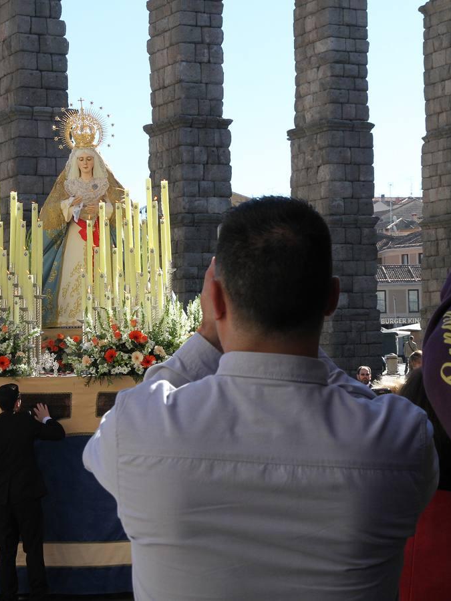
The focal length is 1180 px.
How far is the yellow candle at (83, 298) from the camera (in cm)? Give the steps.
Opposite edges: (84, 267), (83, 321)
Real size: about 40.6 cm
Apparent size = sqrt((84 - 83)^2 + (321 - 267)^2) = 54 px
Distance from the camera = focal length * real size / apparent size = 1180 * 40.6 / 54 = 887.2 cm
